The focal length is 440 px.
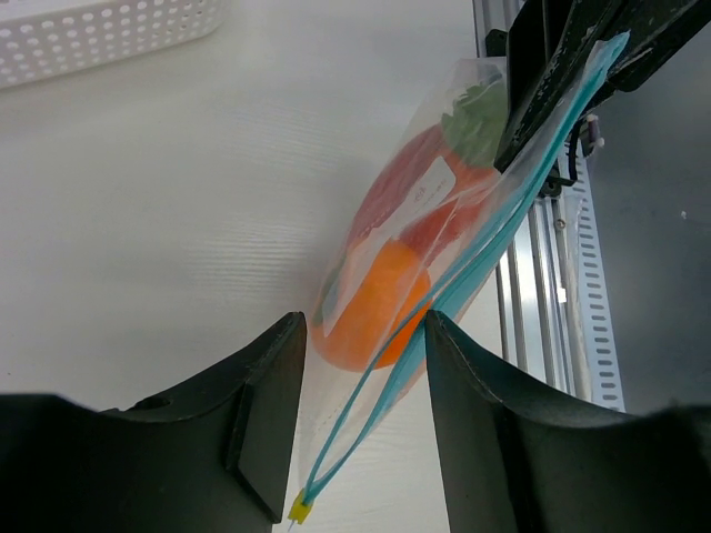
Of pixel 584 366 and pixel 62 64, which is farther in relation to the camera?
pixel 584 366

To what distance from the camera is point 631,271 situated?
467mm

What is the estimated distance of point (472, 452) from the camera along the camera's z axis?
8.2 cm

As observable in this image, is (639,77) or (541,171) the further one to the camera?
(639,77)

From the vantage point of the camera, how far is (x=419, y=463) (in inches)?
13.24

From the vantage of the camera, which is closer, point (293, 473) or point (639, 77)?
point (639, 77)

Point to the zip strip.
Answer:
(387, 396)

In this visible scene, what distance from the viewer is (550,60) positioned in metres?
0.152

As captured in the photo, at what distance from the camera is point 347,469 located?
0.317 metres

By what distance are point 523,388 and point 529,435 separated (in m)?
0.030

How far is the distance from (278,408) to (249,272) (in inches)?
9.36

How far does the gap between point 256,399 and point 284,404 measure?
0.094 feet

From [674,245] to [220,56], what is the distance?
529mm

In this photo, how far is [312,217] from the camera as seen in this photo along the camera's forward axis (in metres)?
0.361

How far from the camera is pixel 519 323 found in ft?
1.323

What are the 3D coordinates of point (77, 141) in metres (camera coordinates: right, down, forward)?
(-0.207, -0.092, 0.313)

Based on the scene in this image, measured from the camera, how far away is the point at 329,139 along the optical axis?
15.20 inches

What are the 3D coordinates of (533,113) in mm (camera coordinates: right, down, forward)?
(58, -51, 144)
